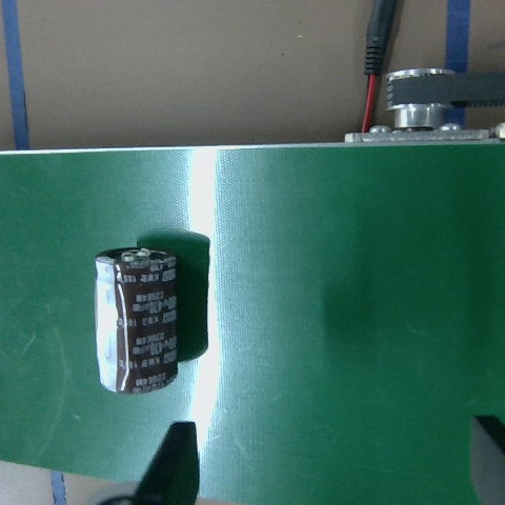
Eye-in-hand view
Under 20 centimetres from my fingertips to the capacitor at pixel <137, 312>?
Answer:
Yes
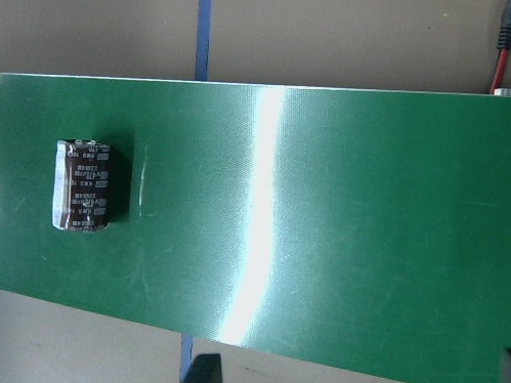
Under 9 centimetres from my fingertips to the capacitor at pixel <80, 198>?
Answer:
No
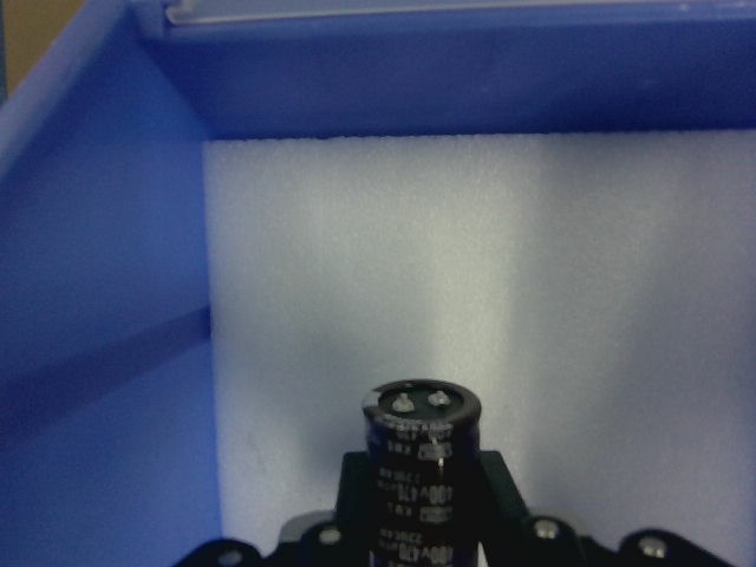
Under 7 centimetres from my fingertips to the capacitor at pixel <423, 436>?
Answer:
Yes
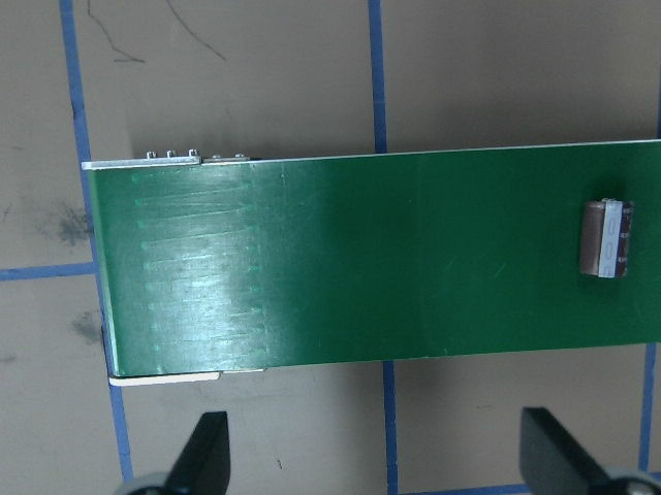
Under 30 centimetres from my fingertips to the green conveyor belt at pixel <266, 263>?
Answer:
Yes
